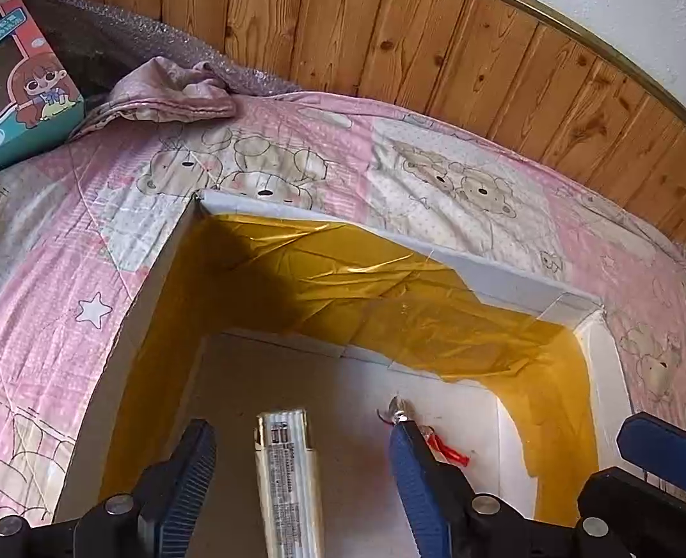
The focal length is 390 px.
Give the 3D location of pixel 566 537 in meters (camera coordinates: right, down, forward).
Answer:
(0.053, 0.055, 0.064)

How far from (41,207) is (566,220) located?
1.974 feet

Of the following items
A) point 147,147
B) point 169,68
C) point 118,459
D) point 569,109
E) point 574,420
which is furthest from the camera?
point 569,109

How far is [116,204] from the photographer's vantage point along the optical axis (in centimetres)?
30.8

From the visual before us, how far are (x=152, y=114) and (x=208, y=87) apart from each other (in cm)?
9.7

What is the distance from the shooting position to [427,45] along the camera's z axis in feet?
1.372

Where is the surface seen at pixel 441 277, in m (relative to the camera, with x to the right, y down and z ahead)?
(0.049, -0.001, 0.190)

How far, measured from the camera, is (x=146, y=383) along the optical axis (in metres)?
0.146

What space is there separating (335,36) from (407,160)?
18.3cm

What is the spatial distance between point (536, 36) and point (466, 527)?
0.517m

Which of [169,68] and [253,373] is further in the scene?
[169,68]

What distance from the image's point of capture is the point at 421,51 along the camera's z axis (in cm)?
42.6

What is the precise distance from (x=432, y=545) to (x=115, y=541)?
66 millimetres

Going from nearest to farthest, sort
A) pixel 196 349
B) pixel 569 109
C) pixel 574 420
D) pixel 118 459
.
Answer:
pixel 118 459 < pixel 574 420 < pixel 196 349 < pixel 569 109

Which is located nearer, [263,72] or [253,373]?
[253,373]

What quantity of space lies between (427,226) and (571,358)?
0.202m

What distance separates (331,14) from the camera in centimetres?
40.1

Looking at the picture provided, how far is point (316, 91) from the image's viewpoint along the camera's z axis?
477mm

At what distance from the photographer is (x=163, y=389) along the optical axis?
0.171 meters

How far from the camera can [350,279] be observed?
197 mm

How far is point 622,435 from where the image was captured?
111mm

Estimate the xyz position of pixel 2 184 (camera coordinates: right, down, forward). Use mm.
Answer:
(-299, -98, 249)

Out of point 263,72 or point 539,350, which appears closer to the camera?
point 539,350
